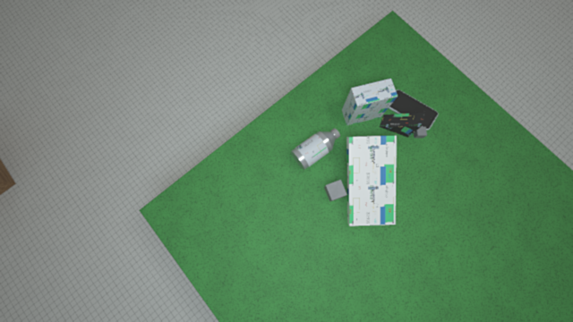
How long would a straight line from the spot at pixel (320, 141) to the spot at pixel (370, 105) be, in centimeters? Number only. 16.4
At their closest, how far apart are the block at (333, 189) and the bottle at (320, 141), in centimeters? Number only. 7.2
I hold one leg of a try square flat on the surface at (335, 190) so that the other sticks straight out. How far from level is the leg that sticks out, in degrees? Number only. 90
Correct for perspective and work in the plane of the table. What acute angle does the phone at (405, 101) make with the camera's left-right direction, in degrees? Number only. 34
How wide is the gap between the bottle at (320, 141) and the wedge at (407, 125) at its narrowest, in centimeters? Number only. 13.8
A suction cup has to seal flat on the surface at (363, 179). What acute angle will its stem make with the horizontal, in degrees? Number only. 70
